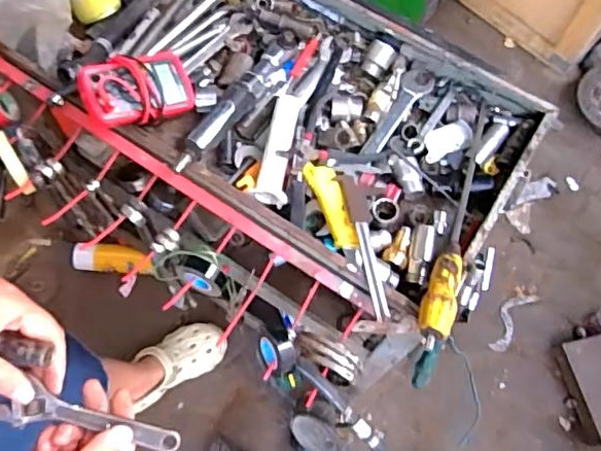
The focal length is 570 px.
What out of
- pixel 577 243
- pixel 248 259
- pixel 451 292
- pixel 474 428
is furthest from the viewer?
pixel 577 243

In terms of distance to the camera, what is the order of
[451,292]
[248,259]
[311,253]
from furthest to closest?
[248,259], [311,253], [451,292]

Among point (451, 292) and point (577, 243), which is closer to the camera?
point (451, 292)

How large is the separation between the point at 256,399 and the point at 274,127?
740 millimetres

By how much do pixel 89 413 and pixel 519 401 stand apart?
1116 mm

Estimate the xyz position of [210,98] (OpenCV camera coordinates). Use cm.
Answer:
(-11.9, -16.8, 75.9)

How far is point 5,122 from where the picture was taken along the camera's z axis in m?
0.76

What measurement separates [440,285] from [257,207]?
8.89 inches

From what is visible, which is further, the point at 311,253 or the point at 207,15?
the point at 207,15

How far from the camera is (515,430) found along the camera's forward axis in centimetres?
127.2

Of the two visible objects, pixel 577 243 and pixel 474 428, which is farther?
pixel 577 243

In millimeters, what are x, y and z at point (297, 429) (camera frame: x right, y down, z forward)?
(-3, 248, 693)

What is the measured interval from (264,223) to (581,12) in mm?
1231

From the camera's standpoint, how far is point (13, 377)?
402 mm

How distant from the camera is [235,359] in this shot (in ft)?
4.24

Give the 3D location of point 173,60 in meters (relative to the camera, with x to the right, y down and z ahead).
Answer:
(-0.160, -0.208, 0.723)

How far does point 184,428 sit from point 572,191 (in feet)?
3.73

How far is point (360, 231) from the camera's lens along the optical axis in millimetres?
678

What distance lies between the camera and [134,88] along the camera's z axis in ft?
2.24

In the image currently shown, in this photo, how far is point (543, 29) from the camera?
1590 mm

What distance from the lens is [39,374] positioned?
16.53 inches

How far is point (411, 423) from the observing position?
4.135 feet

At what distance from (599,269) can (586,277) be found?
0.04 m
